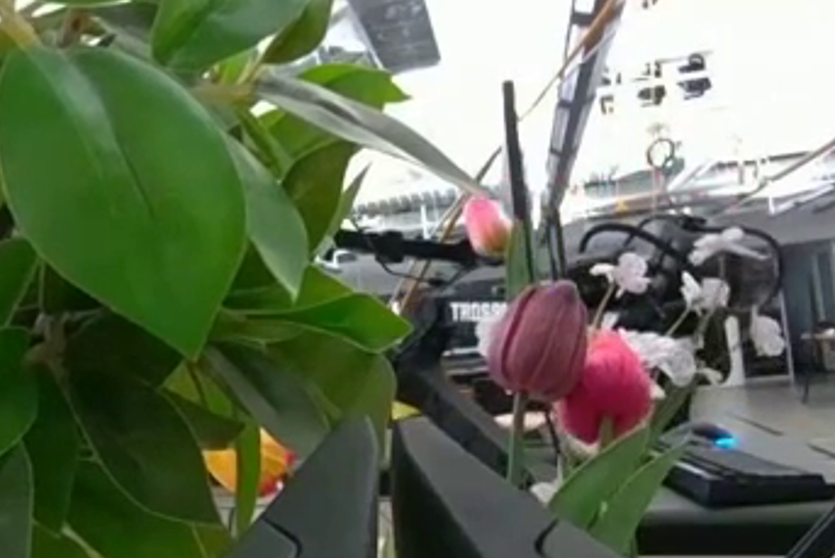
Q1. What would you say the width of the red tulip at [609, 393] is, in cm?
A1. 3.2 centimetres

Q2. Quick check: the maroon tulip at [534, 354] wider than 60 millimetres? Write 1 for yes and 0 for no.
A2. 0

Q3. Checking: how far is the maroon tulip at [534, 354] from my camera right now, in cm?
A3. 30.7 centimetres

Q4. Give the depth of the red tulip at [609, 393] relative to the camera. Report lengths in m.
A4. 0.318 metres

